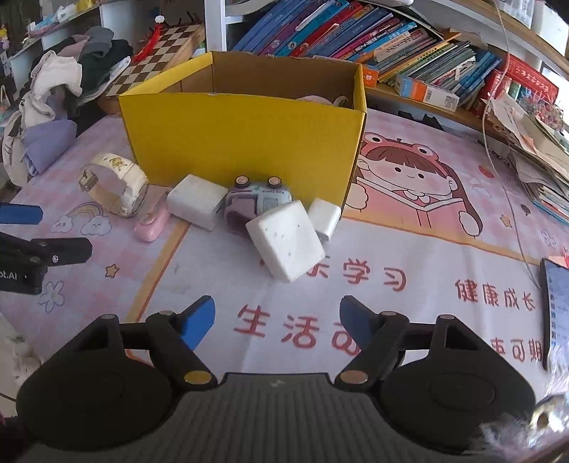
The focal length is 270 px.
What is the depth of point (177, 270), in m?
0.22
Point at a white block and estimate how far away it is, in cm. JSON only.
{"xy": [286, 240], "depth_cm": 19.3}
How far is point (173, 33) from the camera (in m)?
0.46
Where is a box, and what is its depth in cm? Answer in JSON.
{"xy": [245, 142], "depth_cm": 22.0}
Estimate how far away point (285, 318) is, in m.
0.20
